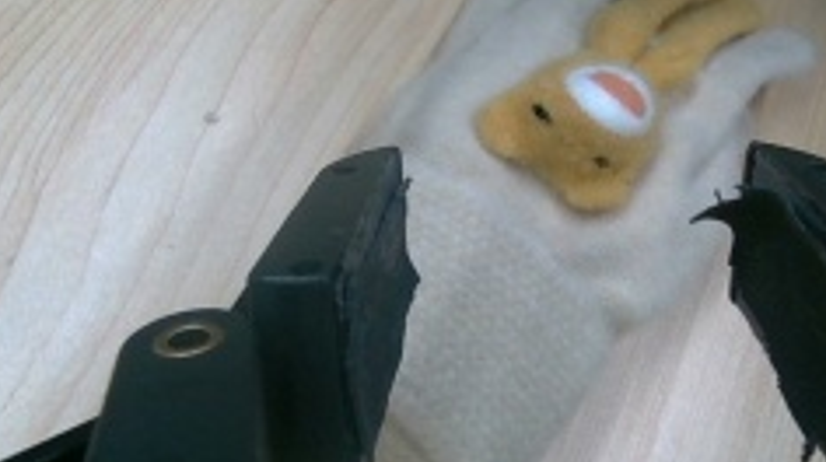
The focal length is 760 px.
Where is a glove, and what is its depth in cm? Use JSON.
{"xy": [544, 274], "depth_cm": 17.6}
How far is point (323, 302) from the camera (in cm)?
7.6
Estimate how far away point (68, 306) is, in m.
0.185
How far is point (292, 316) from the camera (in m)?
0.076
